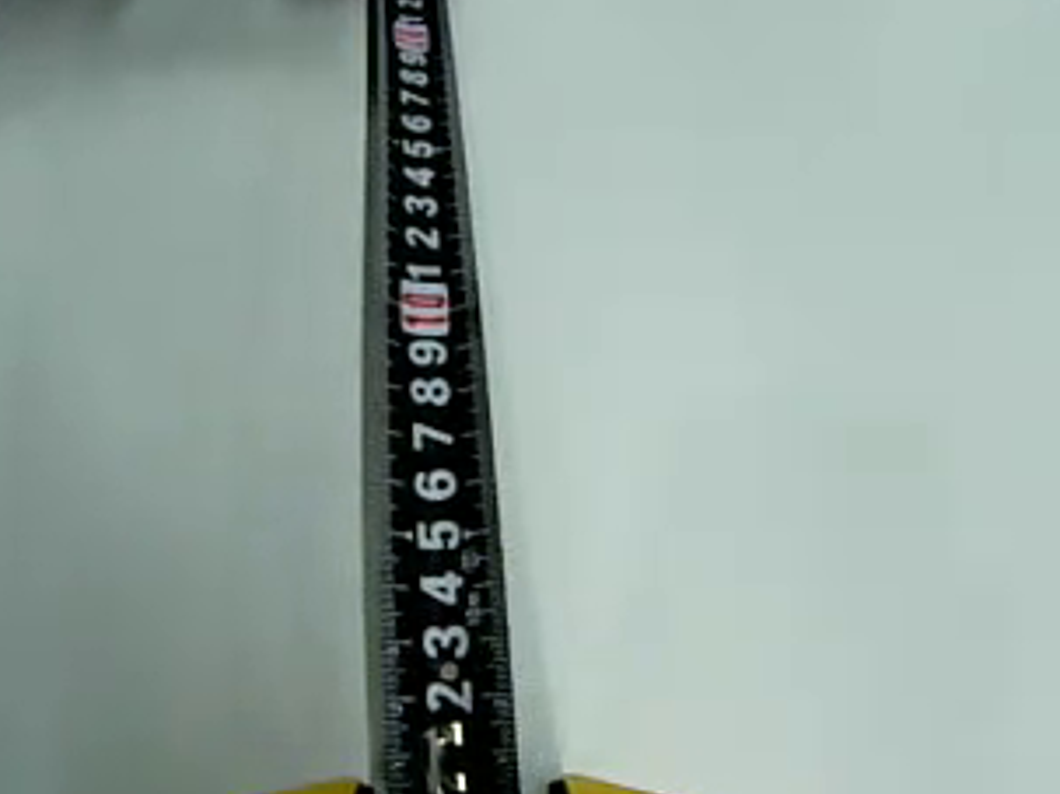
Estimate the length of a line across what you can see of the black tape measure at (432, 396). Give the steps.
True span ≈ 2.4 cm
Endpoints: (369, 401), (484, 392)
Apparent span = √((484 - 369)² + (401 - 392)²) = 115 px
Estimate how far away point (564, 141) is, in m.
0.187
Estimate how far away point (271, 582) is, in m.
0.146
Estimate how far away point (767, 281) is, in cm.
16.9
